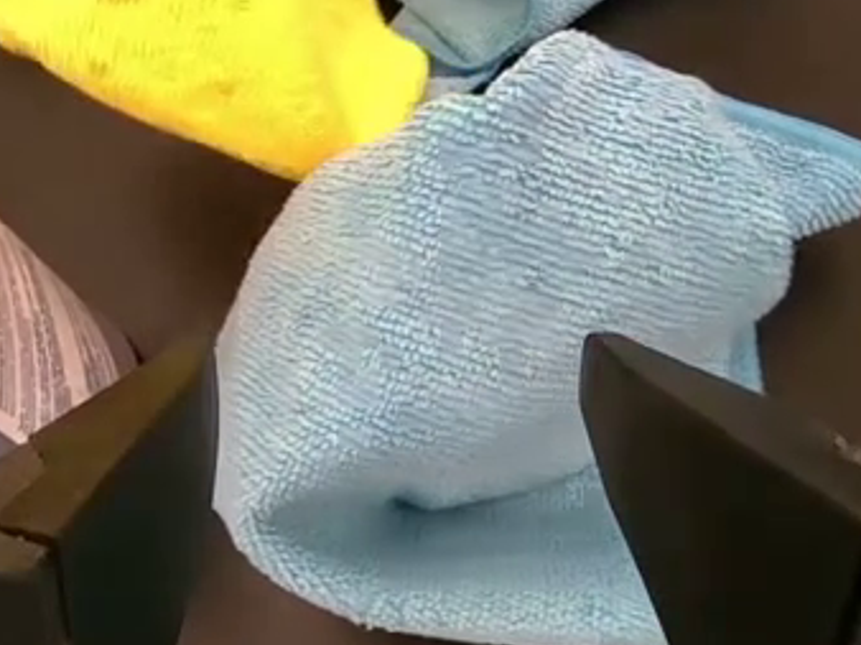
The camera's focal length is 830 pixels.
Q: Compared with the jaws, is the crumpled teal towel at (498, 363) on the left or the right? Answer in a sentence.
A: To grasp the crumpled teal towel at (498, 363), the jaws have to slide right.
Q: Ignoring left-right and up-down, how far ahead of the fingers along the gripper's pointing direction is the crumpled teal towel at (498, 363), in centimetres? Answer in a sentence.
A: The approach-axis offset between the TCP and the crumpled teal towel at (498, 363) is 4.6 centimetres.
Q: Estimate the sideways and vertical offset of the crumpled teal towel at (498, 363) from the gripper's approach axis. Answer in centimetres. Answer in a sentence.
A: To line the gripper up with the crumpled teal towel at (498, 363) in its own frame, it should move 2.3 centimetres right and 2.1 centimetres down.
